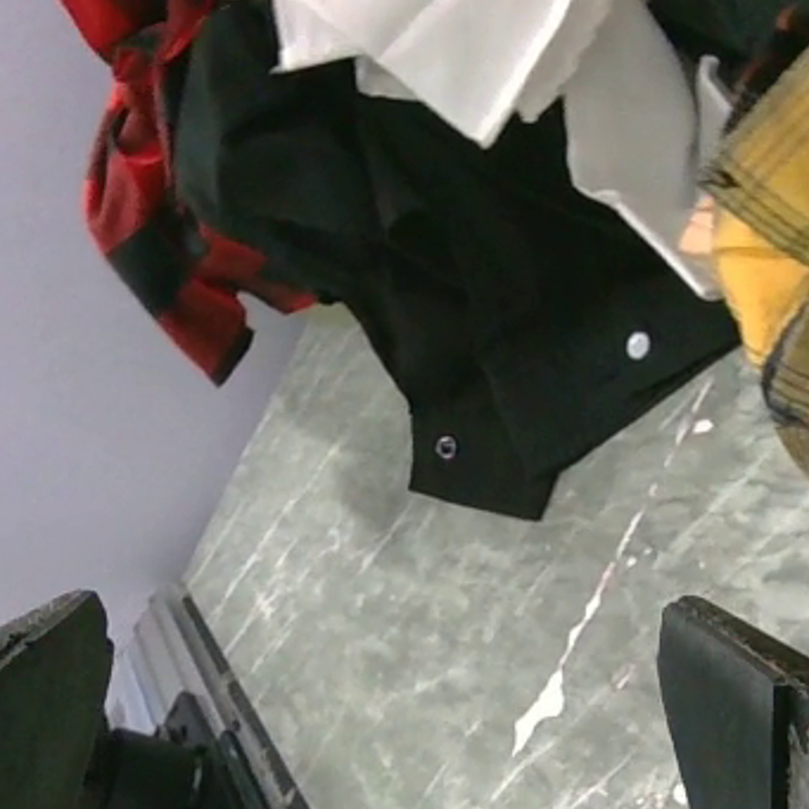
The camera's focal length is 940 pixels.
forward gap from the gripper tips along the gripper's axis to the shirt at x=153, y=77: 33cm
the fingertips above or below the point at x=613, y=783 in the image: above
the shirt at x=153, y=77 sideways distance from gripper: left by 12cm
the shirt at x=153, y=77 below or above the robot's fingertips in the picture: above
